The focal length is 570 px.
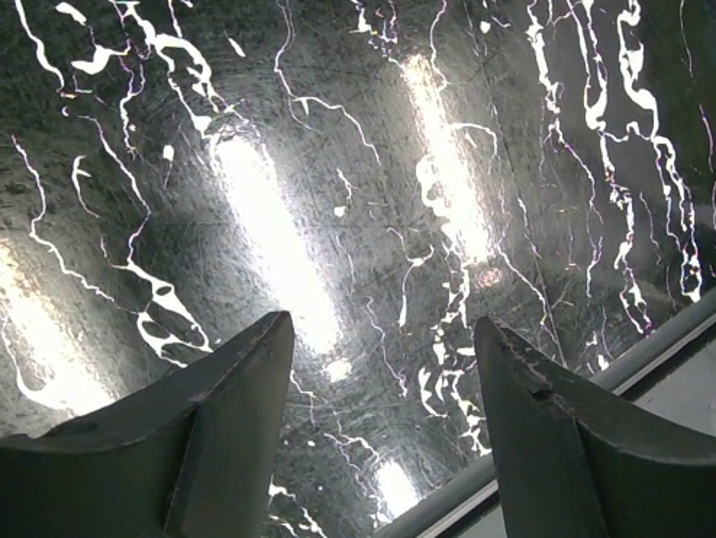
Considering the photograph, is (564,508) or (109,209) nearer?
(564,508)

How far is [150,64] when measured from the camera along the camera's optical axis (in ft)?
0.840

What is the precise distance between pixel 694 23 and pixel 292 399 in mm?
375

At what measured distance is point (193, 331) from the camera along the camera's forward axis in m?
0.288

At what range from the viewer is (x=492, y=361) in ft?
0.425

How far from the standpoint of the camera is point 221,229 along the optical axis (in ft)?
0.930

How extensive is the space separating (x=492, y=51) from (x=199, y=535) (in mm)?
308

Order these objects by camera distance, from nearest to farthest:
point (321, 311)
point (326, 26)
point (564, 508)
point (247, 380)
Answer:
point (564, 508) < point (247, 380) < point (326, 26) < point (321, 311)

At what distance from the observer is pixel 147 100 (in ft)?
0.849

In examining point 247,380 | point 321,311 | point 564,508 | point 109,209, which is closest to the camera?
point 564,508

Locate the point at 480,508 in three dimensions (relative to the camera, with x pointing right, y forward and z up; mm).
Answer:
(85, 389, -165)

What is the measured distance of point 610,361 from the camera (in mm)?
412

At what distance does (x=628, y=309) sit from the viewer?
40.9cm

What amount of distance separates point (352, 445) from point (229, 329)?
0.347 feet

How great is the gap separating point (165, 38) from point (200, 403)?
0.221 m

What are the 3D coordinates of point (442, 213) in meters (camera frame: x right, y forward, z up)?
(0.050, 0.330, 0.033)

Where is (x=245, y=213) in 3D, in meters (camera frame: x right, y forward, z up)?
(-0.056, 0.286, 0.028)

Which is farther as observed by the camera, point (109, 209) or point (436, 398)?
point (436, 398)

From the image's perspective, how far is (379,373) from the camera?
13.20 inches

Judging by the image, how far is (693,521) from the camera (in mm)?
50

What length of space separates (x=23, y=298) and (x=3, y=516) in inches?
9.50

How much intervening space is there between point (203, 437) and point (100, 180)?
210 millimetres

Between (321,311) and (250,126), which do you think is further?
(321,311)
